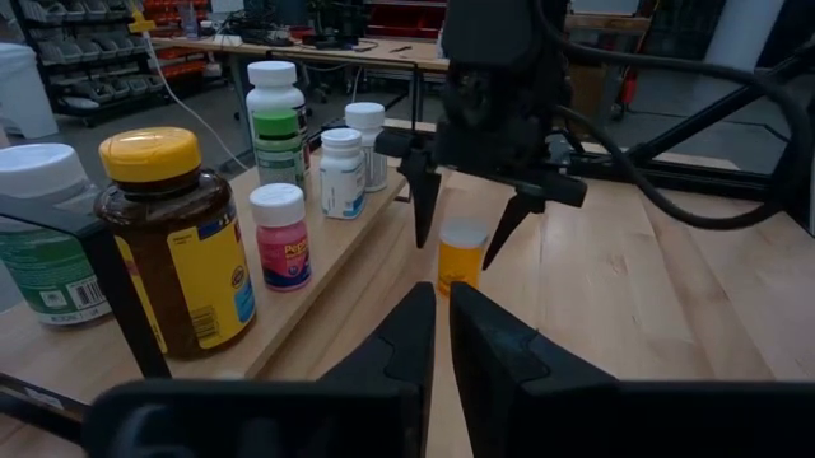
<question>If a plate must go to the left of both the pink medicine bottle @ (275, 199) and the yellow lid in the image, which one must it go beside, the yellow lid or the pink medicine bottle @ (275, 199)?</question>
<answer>the yellow lid</answer>
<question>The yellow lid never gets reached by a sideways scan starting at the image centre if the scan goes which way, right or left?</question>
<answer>right</answer>
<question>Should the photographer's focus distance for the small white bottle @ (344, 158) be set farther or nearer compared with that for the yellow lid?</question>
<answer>farther</answer>
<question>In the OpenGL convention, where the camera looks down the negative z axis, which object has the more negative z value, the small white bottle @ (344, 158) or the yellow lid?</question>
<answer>the small white bottle</answer>
